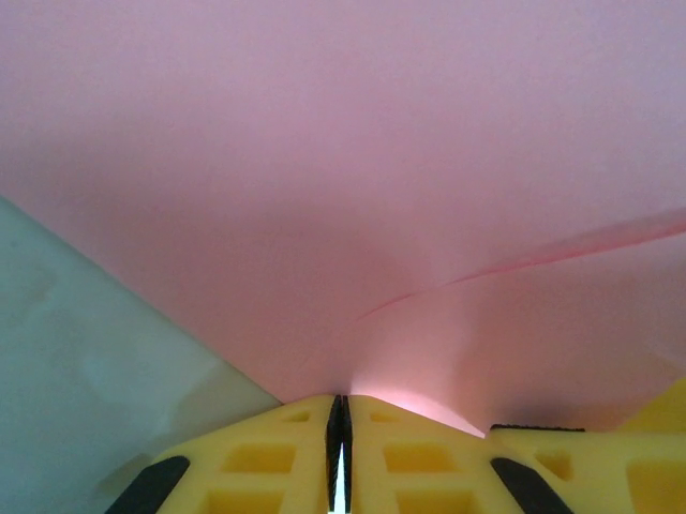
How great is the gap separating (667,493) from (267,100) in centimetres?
8.5

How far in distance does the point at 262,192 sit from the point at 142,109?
0.020 meters

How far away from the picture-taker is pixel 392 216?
77mm

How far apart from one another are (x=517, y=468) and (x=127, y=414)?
0.200ft

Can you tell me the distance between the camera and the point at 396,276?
3.21 inches

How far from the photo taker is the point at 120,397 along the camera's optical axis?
0.218 feet

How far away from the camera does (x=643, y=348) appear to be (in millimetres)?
86

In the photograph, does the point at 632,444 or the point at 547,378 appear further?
the point at 547,378

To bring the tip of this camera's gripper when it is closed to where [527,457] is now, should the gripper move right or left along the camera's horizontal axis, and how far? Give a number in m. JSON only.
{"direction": "right", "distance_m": 0.030}

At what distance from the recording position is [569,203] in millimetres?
81

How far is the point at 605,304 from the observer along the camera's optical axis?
0.279ft

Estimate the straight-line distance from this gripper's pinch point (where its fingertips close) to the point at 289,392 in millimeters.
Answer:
16

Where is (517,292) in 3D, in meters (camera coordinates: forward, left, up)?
(0.085, -0.037, -0.007)

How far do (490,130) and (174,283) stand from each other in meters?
0.062

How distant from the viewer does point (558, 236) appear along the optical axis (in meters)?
0.082

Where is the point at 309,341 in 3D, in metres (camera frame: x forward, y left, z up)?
(0.081, 0.005, -0.016)

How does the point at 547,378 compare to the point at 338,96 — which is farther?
the point at 547,378

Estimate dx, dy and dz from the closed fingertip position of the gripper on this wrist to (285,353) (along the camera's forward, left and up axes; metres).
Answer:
(-0.013, 0.010, 0.016)

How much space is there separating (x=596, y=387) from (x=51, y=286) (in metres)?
0.100

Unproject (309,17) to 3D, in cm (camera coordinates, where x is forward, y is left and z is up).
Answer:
(6.2, 0.4, 3.6)

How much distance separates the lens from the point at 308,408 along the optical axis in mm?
82

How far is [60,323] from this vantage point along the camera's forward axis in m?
0.058

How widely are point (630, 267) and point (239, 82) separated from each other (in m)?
0.081
